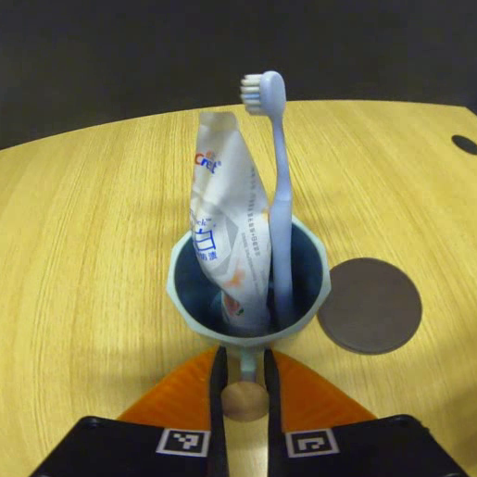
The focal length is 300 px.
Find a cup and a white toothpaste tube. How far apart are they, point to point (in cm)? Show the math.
Cup: pixel (307, 269), depth ≈ 17.7 cm
White toothpaste tube: pixel (233, 216), depth ≈ 13.7 cm
Offset in the image plane ≈ 5.7 cm
Depth offset = 17.7 - 13.7 = 4.0 cm
Straight-line distance = sqrt(offset in the image plane^2 + depth offset^2) = sqrt(5.7^2 + 4.0^2) = 7.0 cm
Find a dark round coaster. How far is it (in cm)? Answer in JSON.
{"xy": [370, 313], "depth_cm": 22.4}
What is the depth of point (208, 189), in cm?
13.2
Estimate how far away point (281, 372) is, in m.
0.119
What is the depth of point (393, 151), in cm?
37.4
